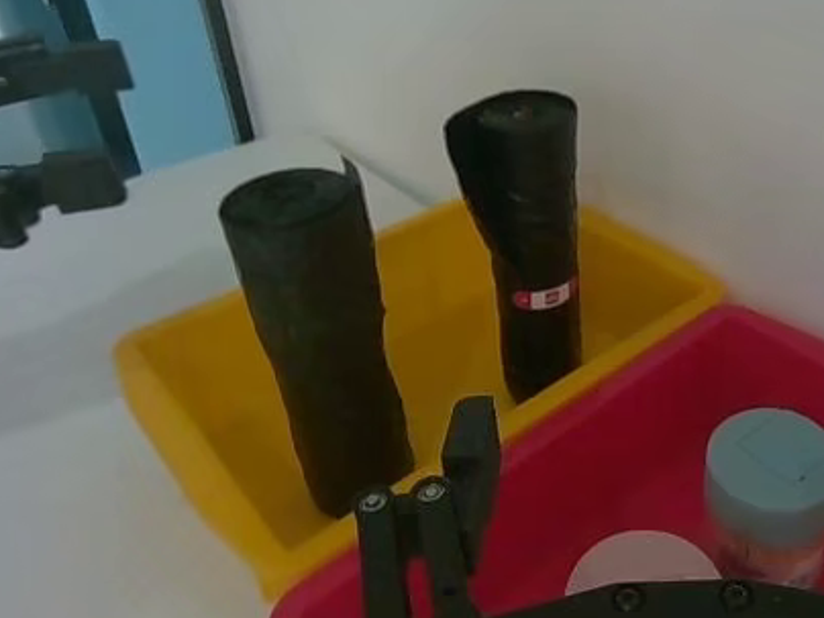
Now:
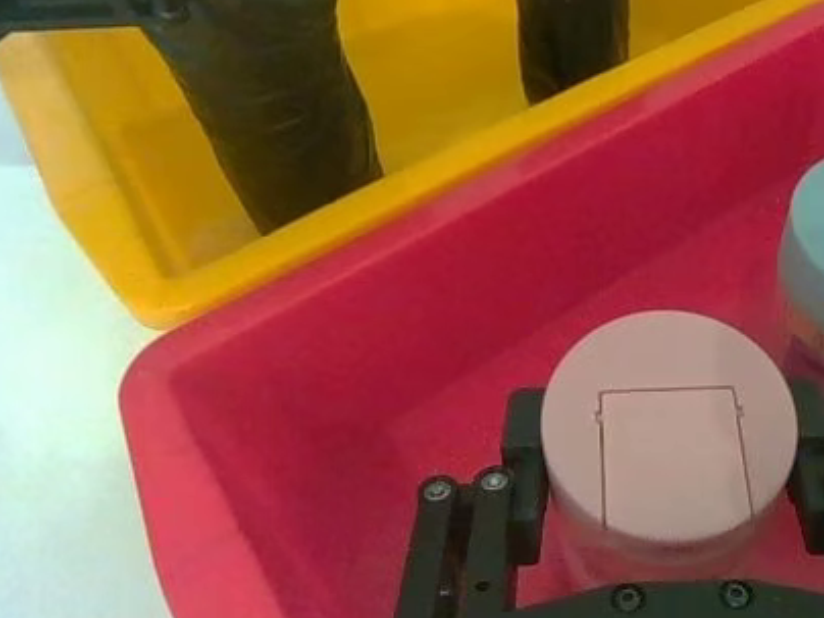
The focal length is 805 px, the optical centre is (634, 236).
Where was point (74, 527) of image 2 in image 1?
out of view
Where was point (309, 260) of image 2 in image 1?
hidden
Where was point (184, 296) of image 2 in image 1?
[300, 561]
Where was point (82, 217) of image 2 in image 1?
[217, 510]
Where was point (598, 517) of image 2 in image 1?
out of view
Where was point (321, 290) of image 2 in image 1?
hidden
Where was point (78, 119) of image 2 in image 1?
[201, 439]
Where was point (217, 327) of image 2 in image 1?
[327, 579]
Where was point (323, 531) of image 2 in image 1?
out of view
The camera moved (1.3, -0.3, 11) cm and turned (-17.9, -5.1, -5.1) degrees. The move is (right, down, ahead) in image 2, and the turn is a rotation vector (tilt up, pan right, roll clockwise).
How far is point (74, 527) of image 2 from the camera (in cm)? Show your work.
Same point in image 1: out of view, so can't triangulate
Estimated depth: about 22.2 cm
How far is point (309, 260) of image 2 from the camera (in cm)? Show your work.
Same point in image 1: hidden, so can't triangulate
Estimated depth: about 19.6 cm
